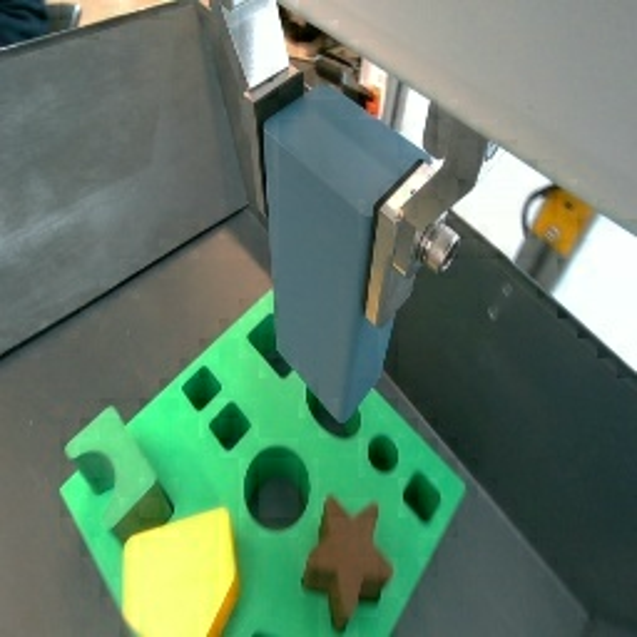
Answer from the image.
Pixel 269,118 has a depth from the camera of 130 mm.
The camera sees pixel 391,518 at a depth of 302 mm.
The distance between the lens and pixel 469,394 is 360 mm.
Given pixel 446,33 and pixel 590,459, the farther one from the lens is pixel 590,459.
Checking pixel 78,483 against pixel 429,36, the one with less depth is pixel 429,36.
